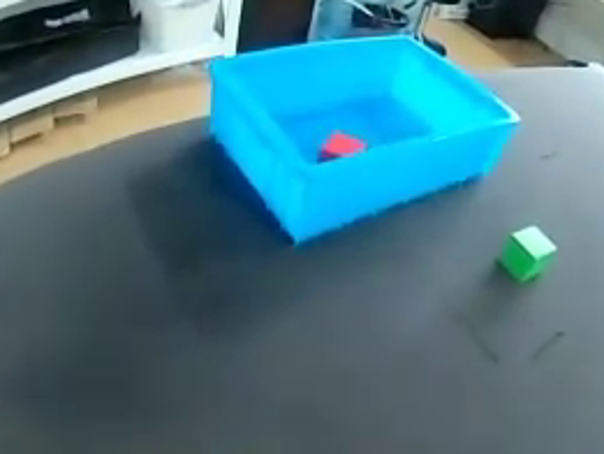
**Question:** What's the range from the camera to the spot at pixel (440, 22)?
A) 2.792 m
B) 1.901 m
**Answer:** A

**Question:** Estimate depth: the spot at pixel (186, 235).
A) 0.355 m
B) 0.766 m
C) 1.652 m
**Answer:** A

**Question:** i need the depth for the spot at pixel (554, 357)
A) 0.623 m
B) 0.434 m
C) 0.303 m
**Answer:** C

